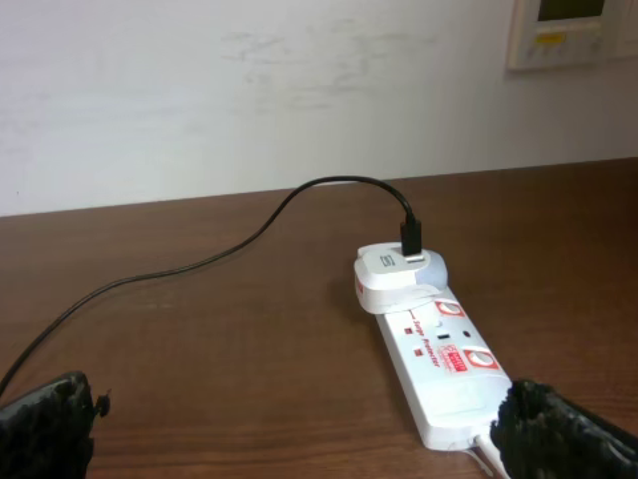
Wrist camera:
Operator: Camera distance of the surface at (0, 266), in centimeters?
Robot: 47.5 centimeters
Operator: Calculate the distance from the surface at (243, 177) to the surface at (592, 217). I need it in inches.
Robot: 17.0 inches
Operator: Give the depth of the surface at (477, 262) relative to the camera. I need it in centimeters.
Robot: 43.1 centimeters
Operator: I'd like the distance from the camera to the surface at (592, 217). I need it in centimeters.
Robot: 49.9 centimeters
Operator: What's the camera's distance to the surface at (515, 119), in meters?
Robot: 0.598 meters
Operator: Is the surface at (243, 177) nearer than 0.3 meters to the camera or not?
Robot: No
